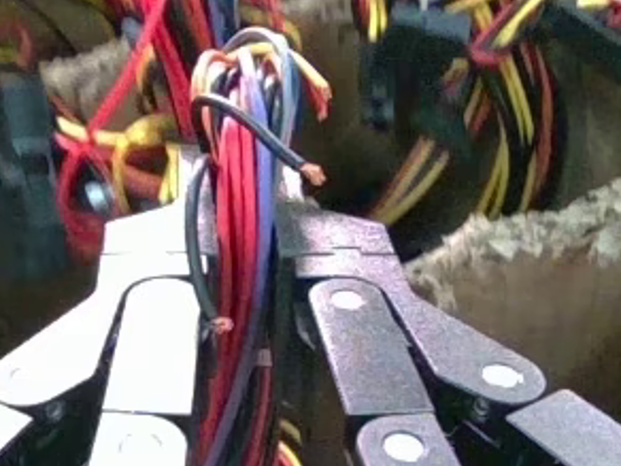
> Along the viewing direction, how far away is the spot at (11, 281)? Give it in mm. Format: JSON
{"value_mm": 220}
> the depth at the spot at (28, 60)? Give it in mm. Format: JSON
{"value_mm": 258}
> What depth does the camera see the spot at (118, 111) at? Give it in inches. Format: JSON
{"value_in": 7.8}
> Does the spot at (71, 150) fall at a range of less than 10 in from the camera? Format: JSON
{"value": true}
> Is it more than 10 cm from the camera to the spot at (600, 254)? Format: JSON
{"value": true}
